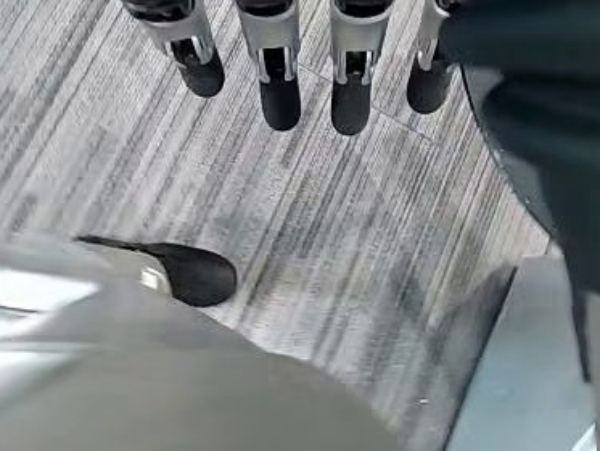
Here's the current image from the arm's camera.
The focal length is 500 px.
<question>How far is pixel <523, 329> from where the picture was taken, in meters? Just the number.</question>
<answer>0.568</answer>
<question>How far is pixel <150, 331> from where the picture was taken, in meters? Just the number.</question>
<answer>0.195</answer>
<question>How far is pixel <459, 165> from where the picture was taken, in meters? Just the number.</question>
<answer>0.646</answer>
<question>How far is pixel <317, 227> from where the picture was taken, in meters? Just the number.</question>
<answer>0.597</answer>
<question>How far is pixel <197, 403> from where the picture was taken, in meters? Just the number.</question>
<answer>0.137</answer>
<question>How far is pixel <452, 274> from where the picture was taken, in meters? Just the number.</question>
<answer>0.639</answer>
